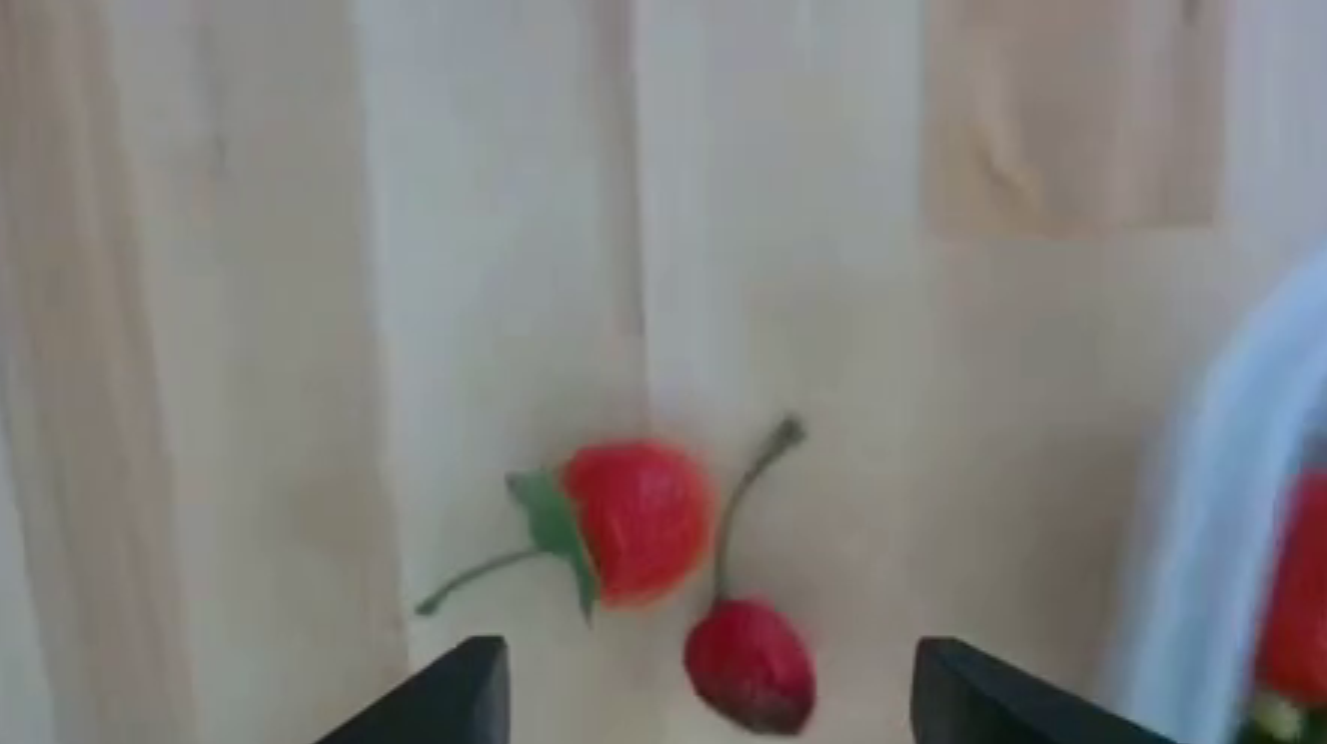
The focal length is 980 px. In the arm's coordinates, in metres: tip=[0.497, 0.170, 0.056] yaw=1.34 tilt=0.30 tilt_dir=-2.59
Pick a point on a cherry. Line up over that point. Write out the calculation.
Cherry: at (746, 667)
Where the gripper would land: (781, 578)
Error right in the picture ≈ -0.005 m
Error up in the picture ≈ -0.011 m
Picture right, in the arm's axes = (cos(yaw), sin(yaw)) = (cos(1.34), sin(1.34)) = (0.229, 0.973)
Picture up, in the arm's axes = (-sin(yaw), cos(yaw)) = (-0.973, 0.229)
Move = error right × picture right + error up × picture up = -0.005 × (0.229, 0.973) + (-0.011) × (-0.973, 0.229) = (0.010, -0.007) m
New position = tip + move = (0.497, 0.170) + (0.010, -0.007) = (0.507, 0.163) m
Length of the move = √(0.010² + (-0.007)²) = 0.012 m
Lined up to begin with (within 0.02 m)? 0.012 < 0.02, so yes
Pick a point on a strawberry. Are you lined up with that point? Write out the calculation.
Strawberry: at (634, 517)
Where the gripper would land: (781, 578)
Error right in the picture ≈ -0.021 m
Error up in the picture ≈ 0.011 m
Picture right, in the arm's axes = (cos(yaw), sin(yaw)) = (cos(1.34), sin(1.34)) = (0.229, 0.973)
Picture up, in the arm's axes = (-sin(yaw), cos(yaw)) = (-0.973, 0.229)
Move = error right × picture right + error up × picture up = -0.021 × (0.229, 0.973) + 0.011 × (-0.973, 0.229) = (-0.016, -0.018) m
New position = tip + move = (0.497, 0.170) + (-0.016, -0.018) = (0.481, 0.152) m
Length of the move = √((-0.016)² + (-0.018)²) = 0.024 m
Lined up (within 0.02 m)? 0.024 ≥ 0.02, so no
